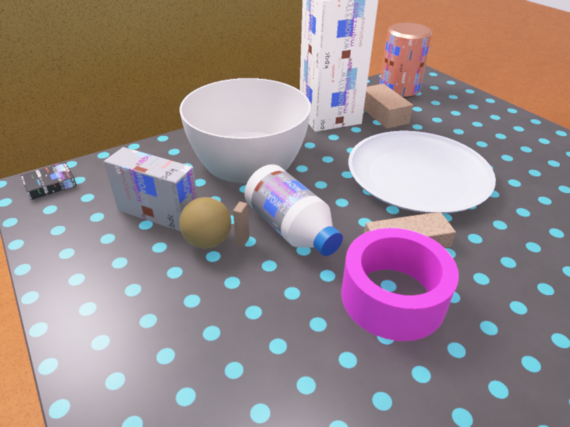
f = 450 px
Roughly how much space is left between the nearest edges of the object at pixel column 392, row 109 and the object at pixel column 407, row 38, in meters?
0.028 m
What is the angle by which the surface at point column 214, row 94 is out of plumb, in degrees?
6 deg
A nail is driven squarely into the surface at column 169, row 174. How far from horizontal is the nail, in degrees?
90 deg
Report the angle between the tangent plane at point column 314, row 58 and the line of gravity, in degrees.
0 deg
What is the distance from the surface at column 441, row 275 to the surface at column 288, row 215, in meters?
0.163 m
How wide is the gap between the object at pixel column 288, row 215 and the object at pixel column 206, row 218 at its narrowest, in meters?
0.033 m
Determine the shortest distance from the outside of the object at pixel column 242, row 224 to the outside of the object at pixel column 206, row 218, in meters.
0.005 m
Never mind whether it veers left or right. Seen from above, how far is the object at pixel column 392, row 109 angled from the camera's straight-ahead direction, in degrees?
24 deg
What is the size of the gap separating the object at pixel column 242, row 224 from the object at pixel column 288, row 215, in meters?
0.019 m
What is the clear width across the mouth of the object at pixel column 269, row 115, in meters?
0.169 m
